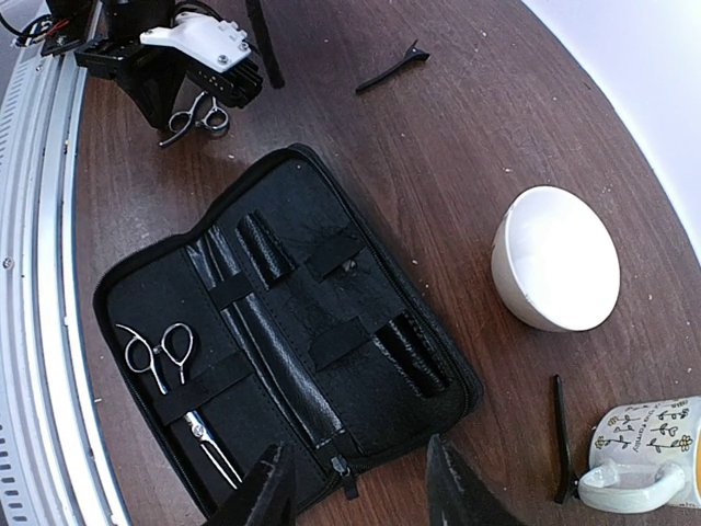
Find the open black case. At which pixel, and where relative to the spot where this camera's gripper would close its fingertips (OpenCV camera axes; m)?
(318,329), offset (-0.026, -0.010, 0.148)

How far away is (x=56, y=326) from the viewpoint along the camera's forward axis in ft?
0.750

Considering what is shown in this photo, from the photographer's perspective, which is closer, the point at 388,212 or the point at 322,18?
the point at 388,212

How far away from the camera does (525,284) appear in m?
0.301

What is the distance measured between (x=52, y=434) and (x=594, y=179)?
1.954 ft

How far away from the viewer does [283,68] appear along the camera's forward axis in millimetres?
354

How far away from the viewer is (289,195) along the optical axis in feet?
0.826

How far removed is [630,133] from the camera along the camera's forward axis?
43.3 centimetres

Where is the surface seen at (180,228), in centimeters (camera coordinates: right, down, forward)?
(-14.1, -2.6, 27.6)

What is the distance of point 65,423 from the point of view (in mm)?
204

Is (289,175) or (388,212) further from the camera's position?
(388,212)

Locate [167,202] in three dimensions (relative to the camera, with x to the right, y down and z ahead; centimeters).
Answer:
(-15.8, -4.9, 28.2)

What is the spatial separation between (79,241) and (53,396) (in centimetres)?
13.1

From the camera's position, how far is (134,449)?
21.1cm

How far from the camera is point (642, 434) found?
8.02 inches

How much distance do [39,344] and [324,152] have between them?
0.983 ft

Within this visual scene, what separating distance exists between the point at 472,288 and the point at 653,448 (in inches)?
7.87

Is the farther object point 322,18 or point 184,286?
point 322,18
